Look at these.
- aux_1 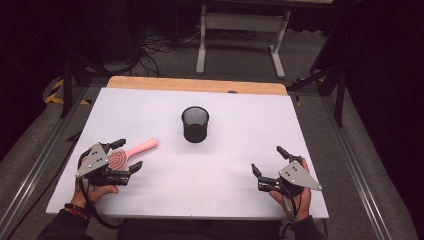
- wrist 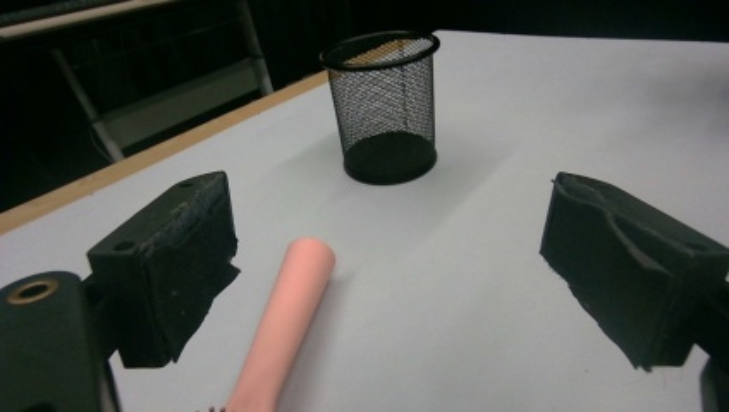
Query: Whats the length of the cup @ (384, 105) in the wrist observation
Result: About 12.4 centimeters
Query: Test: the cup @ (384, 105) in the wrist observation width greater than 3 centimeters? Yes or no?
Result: Yes
